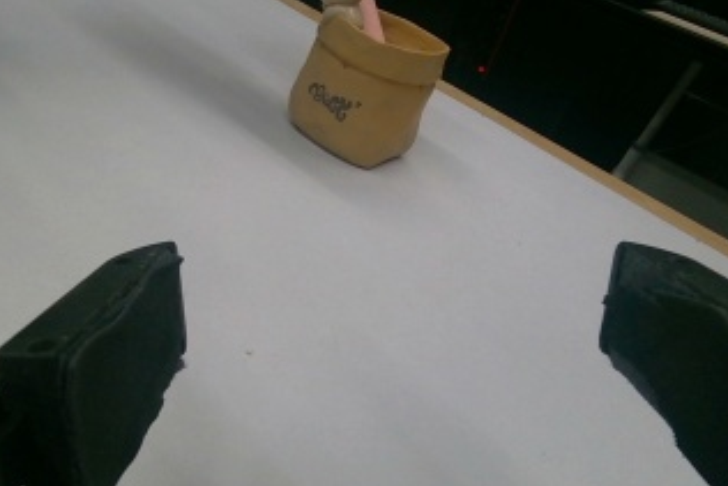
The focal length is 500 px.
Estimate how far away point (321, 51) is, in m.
0.295
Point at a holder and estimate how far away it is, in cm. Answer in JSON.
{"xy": [365, 86], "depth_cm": 28.4}
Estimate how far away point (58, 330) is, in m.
0.063
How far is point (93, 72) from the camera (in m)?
0.312
